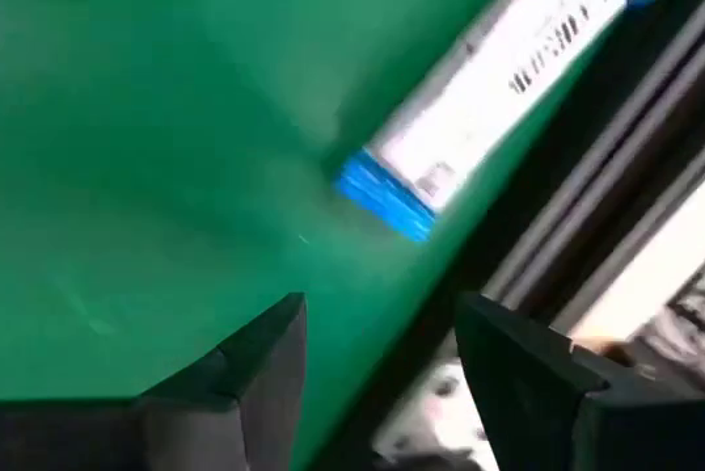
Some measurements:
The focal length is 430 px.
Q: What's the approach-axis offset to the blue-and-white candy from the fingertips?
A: Approximately 17 millimetres
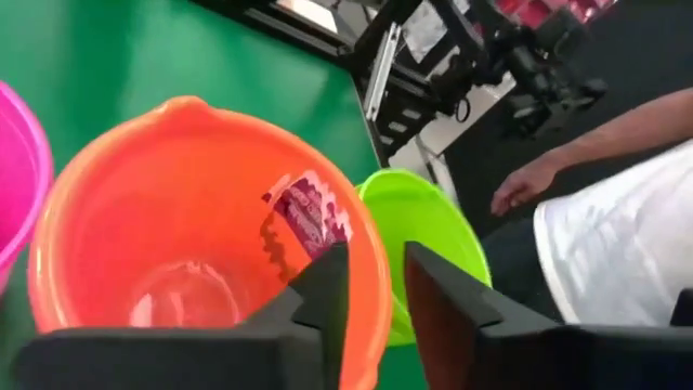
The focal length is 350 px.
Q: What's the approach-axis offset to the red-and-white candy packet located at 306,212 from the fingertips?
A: Approximately 133 millimetres
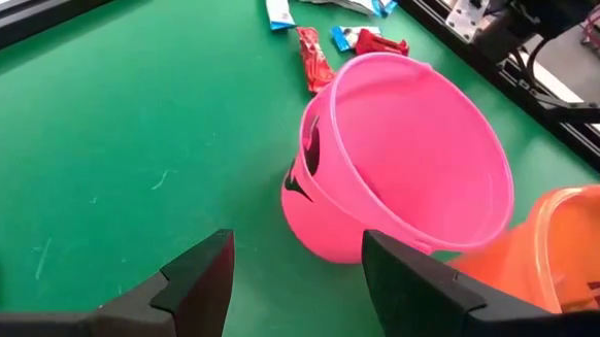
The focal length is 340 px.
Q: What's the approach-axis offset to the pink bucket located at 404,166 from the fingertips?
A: Approximately 201 millimetres
